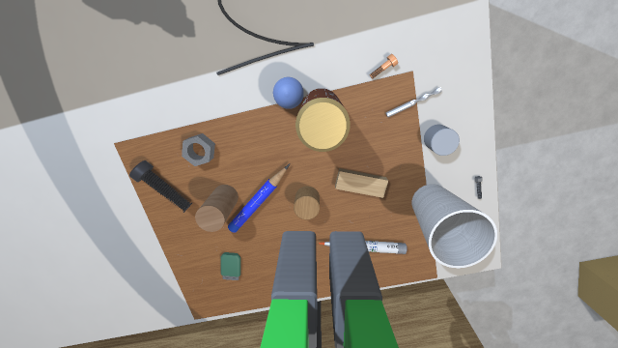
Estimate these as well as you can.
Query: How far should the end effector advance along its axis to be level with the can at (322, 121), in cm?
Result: 21.5 centimeters forward.
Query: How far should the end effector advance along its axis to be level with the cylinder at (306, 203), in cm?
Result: 31.1 centimeters forward.
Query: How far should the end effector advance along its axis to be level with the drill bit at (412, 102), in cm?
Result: 34.2 centimeters forward.
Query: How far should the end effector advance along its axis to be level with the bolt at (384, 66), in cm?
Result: 33.8 centimeters forward.
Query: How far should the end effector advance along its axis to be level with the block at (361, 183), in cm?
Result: 33.5 centimeters forward.
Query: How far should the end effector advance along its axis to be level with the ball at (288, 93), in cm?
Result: 31.0 centimeters forward.
